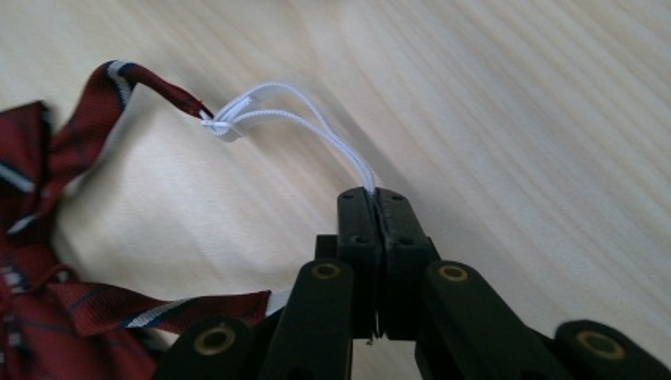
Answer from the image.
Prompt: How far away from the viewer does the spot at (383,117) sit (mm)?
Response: about 128 millimeters

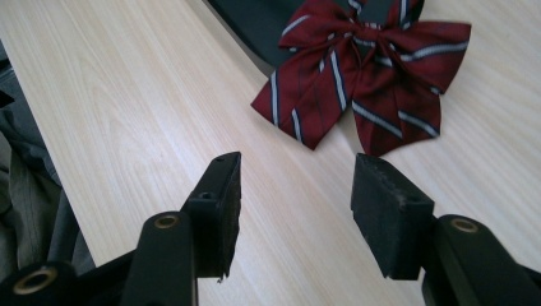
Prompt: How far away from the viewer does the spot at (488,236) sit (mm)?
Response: about 61 millimeters

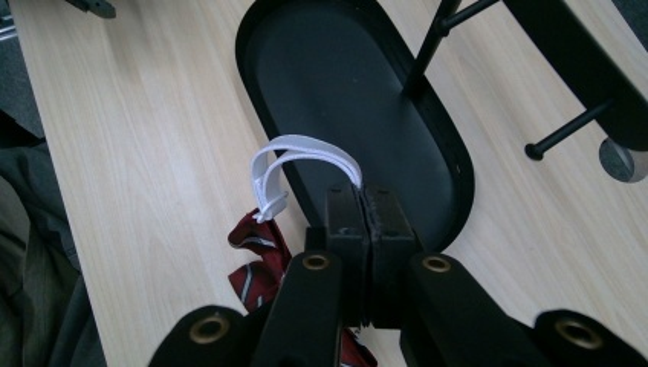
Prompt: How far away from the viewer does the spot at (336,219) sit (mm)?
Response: about 83 millimeters

